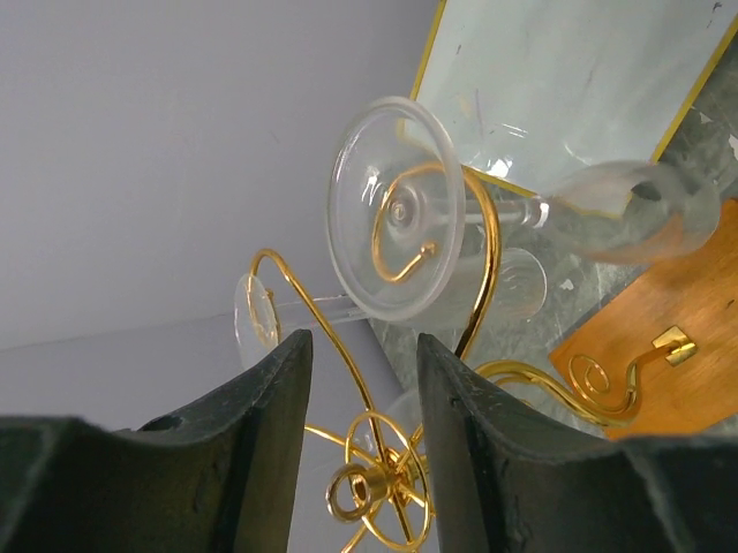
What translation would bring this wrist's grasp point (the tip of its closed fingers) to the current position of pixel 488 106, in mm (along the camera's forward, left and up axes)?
(238, -103, 168)

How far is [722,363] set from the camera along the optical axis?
0.34m

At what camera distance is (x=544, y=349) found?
484 millimetres

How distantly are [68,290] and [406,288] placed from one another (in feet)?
1.74

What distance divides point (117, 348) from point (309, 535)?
35.1 centimetres

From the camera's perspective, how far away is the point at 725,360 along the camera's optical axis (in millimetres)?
333

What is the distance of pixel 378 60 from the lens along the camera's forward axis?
48.0 centimetres

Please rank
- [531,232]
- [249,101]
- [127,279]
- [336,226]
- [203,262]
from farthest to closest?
[203,262]
[127,279]
[531,232]
[249,101]
[336,226]

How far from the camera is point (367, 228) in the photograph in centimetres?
16.0

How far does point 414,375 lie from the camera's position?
26.41 inches

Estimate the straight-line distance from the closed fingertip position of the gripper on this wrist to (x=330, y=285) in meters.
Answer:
0.64

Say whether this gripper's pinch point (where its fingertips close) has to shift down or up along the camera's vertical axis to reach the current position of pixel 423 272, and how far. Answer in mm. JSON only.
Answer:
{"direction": "up", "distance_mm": 21}

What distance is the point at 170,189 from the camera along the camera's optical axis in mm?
492

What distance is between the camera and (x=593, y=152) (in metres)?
0.37

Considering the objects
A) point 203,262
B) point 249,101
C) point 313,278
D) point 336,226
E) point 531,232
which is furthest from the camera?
point 313,278

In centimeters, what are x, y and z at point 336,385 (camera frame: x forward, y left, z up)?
(69.8, 4.9, -16.3)

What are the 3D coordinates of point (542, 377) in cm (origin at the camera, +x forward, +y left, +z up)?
(26.5, -10.3, -5.8)

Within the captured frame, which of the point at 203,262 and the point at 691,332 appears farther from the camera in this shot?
the point at 203,262

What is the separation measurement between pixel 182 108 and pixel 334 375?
439 mm

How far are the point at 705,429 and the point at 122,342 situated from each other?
2.168 feet

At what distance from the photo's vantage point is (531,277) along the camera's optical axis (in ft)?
1.06

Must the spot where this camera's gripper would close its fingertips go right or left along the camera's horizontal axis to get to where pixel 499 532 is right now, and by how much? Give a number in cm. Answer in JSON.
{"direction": "right", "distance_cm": 1.6}

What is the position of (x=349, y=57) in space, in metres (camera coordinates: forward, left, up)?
(0.462, 0.018, 0.229)

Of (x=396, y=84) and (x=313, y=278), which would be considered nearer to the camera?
(x=396, y=84)

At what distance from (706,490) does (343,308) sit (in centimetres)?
78.0

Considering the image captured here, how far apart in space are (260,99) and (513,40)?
247mm

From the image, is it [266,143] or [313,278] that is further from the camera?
[313,278]
